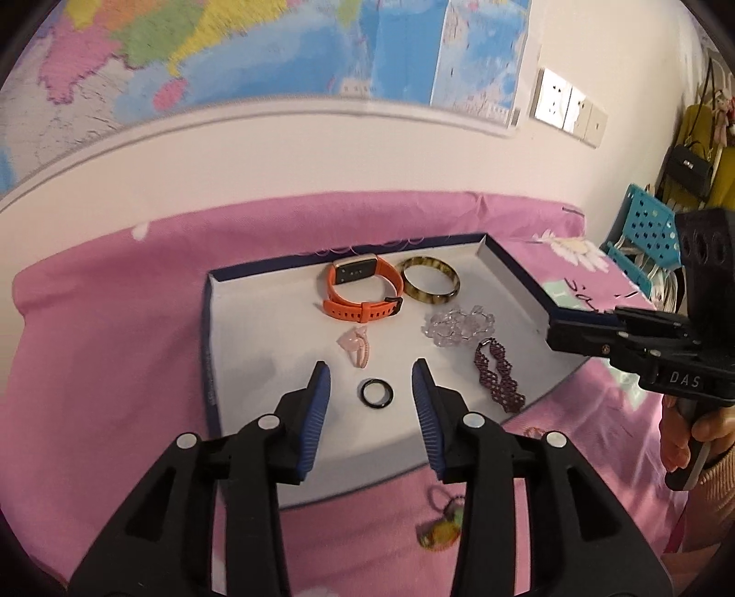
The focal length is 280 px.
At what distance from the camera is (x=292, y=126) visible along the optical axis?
0.240 meters

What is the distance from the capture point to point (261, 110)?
8.50 inches

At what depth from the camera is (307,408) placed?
0.286ft

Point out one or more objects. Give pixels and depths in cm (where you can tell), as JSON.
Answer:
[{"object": "green-orange ring", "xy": [439, 528]}, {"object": "clear bead bracelet", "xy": [460, 326]}, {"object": "shallow white tray", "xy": [257, 331], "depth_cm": 20.7}, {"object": "purple beaded bracelet", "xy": [499, 374]}, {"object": "tortoiseshell bangle", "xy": [431, 280]}, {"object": "blue perforated basket", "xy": [643, 230]}]

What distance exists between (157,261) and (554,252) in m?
0.539

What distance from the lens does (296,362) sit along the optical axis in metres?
0.194

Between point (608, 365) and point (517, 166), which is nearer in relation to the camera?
point (608, 365)

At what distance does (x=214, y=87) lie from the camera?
179 millimetres

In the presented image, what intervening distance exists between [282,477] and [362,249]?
0.216 m

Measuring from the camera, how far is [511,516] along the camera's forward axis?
41 millimetres

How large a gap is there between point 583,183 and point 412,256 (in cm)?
50.0

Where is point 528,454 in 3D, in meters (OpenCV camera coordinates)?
(0.047, 0.047, 0.065)

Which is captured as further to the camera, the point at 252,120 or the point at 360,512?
the point at 252,120

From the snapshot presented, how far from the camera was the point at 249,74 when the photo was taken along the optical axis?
18.4 cm

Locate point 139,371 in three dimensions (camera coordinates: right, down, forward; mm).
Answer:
(-183, 60, 163)

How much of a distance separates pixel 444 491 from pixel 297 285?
20.2 cm

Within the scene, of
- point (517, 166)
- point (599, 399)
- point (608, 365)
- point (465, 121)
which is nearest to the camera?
point (599, 399)

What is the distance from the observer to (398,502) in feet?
0.441
